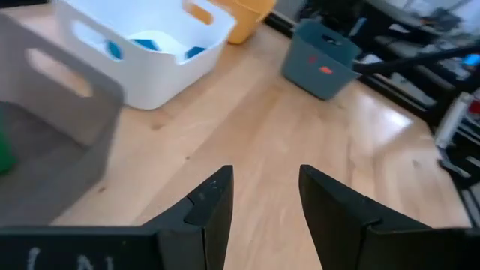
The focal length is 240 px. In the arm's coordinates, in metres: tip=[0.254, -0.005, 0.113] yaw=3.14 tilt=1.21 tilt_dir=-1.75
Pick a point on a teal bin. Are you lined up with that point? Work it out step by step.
Teal bin: pixel (322, 55)
Going straight down, the gripper lands at: (190, 268)
Error right in the picture: about 0.157 m
Error up in the picture: about 0.337 m
Picture right, in the arm's axes = (cos(yaw), sin(yaw)) = (cos(3.14), sin(3.14)) = (-1.000, 0.002)
Picture up, in the arm's axes = (-sin(yaw), cos(yaw)) = (-0.002, -1.000)
Move = error right * picture right + error up * picture up = 0.157 * (-1.000, 0.002) + 0.337 * (-0.002, -1.000) = (-0.158, -0.337) m
Target = tip + move = (0.254, -0.005) + (-0.158, -0.337) = (0.096, -0.342) m
Length of the move = sqrt((-0.158)^2 + (-0.337)^2) = 0.372 m
Lined up (within 0.02 m)? 0.372 >= 0.02, so no
